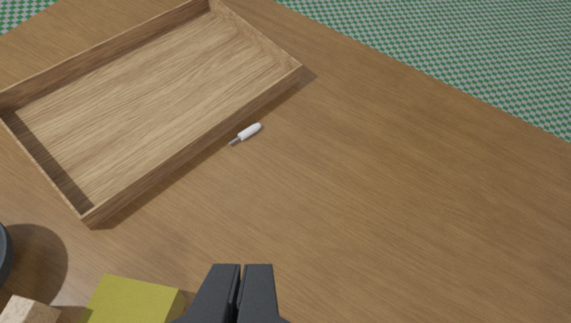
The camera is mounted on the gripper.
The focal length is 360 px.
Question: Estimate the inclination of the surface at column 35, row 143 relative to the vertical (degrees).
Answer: 90

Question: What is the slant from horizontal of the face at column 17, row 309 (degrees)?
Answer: 0

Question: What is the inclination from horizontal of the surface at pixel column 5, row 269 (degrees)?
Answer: 83

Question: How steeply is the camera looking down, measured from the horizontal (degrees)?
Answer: 59

